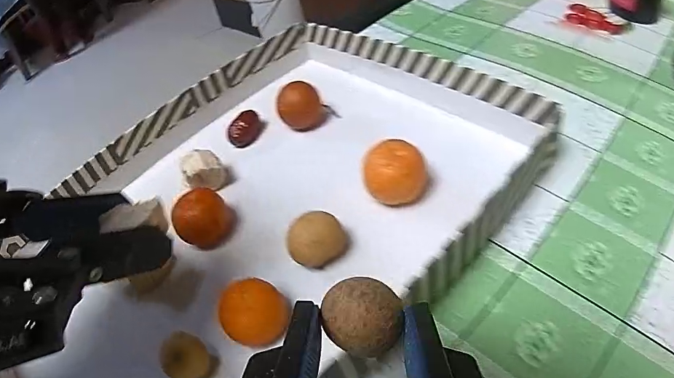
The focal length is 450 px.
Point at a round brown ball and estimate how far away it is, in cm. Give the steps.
Position in the image: (360, 308)
Edges: (329, 291), (396, 341)
Apparent size = sqrt((396 - 329)**2 + (341 - 291)**2) = 84 px
Actual size ~ 2.2 cm
Depth = focal length * actual size / apparent size = 450 * 2.2 / 84 = 11.8 cm
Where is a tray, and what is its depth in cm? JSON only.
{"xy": [485, 137], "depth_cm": 26.0}
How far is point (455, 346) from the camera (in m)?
0.182
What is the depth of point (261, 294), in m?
0.188
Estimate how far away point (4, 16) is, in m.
2.370
